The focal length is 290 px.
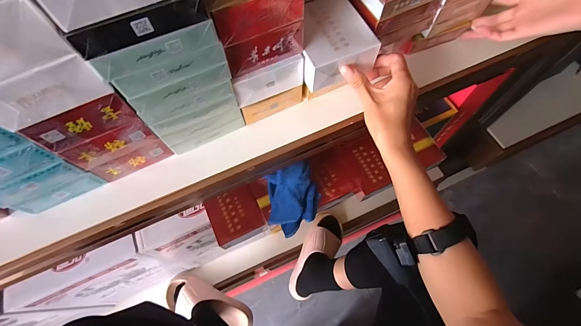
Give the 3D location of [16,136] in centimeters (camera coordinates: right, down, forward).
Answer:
(-24.3, -2.4, 25.8)

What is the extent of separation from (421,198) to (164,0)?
12.45 inches

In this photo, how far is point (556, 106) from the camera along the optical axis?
1.193 meters

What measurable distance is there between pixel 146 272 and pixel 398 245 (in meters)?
0.584

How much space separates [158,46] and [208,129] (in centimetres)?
14.5

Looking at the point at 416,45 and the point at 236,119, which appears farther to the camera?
the point at 416,45

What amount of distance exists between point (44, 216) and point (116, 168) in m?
0.430

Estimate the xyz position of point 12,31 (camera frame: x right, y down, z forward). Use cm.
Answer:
(-18.3, -8.7, 19.1)

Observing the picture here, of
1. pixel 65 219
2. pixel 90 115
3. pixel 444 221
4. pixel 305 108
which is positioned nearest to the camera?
pixel 90 115

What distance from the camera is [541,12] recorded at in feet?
1.173

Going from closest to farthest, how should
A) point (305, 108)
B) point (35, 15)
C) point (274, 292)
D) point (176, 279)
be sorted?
1. point (35, 15)
2. point (305, 108)
3. point (176, 279)
4. point (274, 292)

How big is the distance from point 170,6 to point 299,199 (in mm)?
346

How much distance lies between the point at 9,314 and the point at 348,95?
691mm

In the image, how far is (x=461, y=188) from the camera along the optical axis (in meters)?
1.124

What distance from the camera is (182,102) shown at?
1.019 ft

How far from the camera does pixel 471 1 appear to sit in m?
0.400

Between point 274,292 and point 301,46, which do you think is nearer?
point 301,46

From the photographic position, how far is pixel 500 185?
3.775 feet

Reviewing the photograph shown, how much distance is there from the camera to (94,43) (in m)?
0.215

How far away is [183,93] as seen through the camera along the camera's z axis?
0.300 meters

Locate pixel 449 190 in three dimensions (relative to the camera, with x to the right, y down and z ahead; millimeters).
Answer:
(620, 106, 1132)

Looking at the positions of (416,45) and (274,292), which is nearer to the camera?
(416,45)

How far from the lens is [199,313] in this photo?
0.722 m
